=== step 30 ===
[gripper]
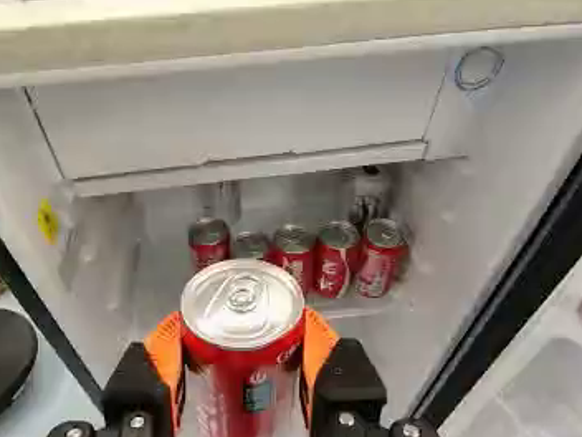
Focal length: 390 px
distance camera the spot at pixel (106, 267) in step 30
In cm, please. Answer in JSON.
{"estimate_cm": 44.8}
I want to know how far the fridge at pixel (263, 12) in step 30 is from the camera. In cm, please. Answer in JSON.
{"estimate_cm": 21.0}
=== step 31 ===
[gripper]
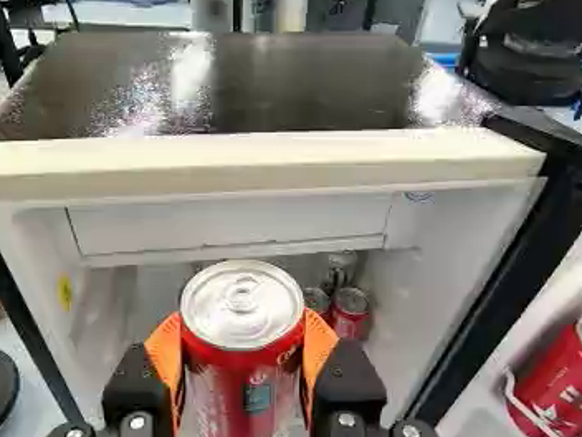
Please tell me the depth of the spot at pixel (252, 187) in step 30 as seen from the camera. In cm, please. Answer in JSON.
{"estimate_cm": 70.4}
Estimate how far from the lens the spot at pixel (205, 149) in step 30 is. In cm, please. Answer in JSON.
{"estimate_cm": 34.3}
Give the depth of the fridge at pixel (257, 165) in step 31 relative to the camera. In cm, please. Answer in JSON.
{"estimate_cm": 27.6}
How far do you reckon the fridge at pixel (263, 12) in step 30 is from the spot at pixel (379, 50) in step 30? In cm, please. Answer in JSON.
{"estimate_cm": 6.9}
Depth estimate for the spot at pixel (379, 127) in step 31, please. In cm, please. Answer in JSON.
{"estimate_cm": 33.8}
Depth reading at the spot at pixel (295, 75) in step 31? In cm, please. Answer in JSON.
{"estimate_cm": 43.1}
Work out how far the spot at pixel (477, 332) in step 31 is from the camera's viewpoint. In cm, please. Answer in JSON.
{"estimate_cm": 41.5}
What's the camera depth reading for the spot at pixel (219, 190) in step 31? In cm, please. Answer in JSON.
{"estimate_cm": 28.0}
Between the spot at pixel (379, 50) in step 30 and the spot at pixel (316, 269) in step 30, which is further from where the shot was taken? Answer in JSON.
{"estimate": "spot at pixel (316, 269) in step 30"}
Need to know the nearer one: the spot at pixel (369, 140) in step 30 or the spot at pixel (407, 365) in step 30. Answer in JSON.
{"estimate": "spot at pixel (369, 140) in step 30"}
